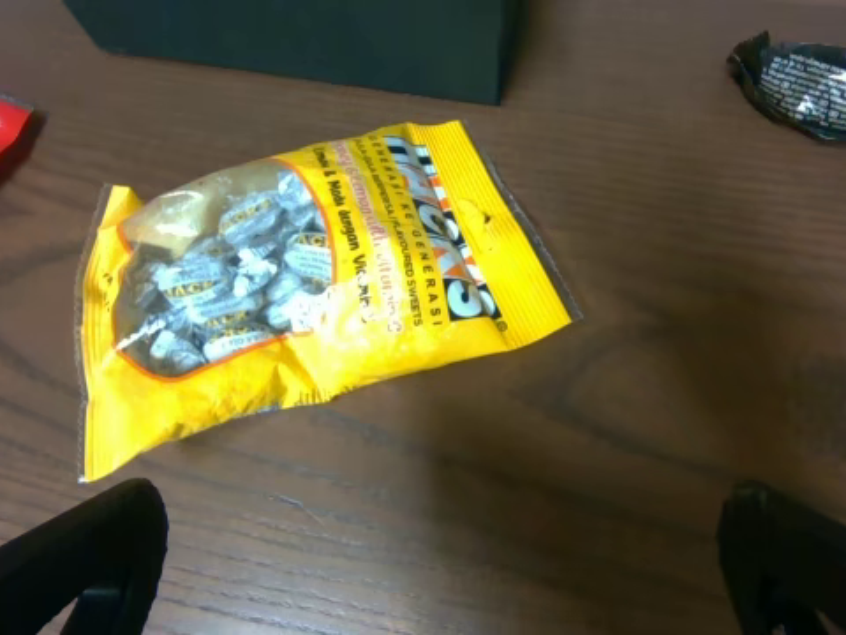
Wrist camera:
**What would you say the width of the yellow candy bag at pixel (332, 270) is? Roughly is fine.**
9 cm

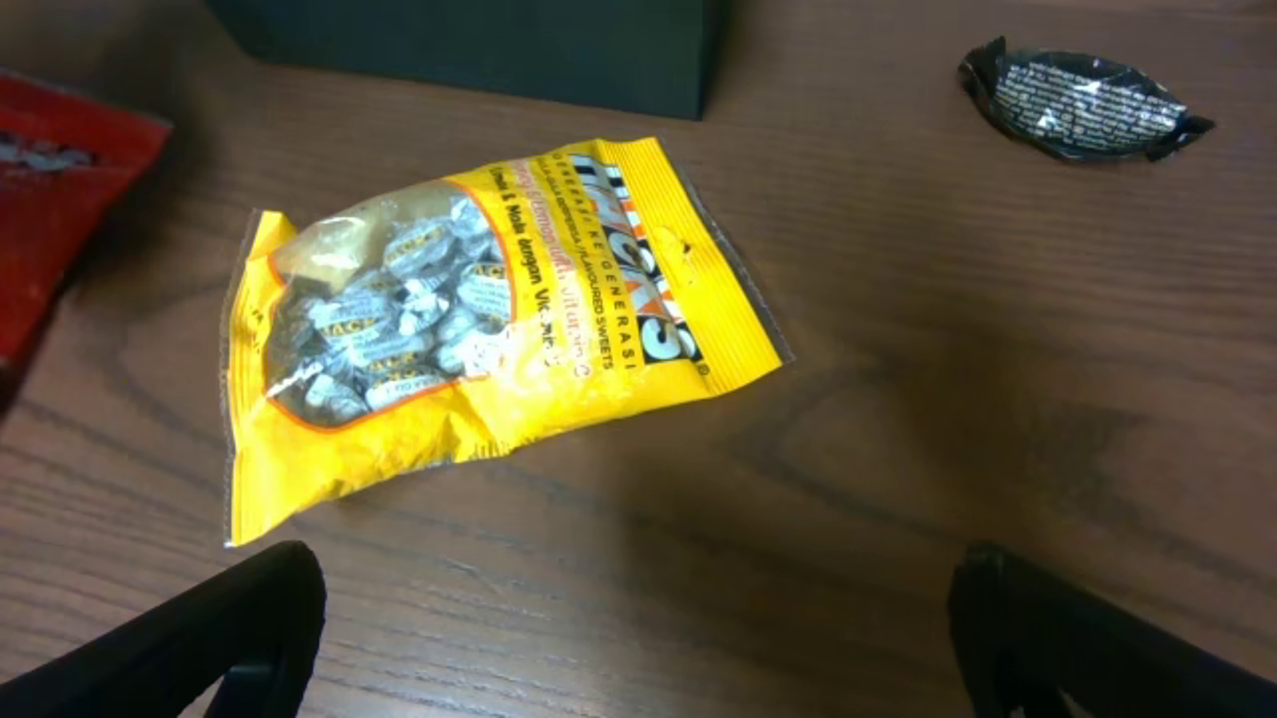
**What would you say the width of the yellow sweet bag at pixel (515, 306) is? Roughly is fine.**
9 cm

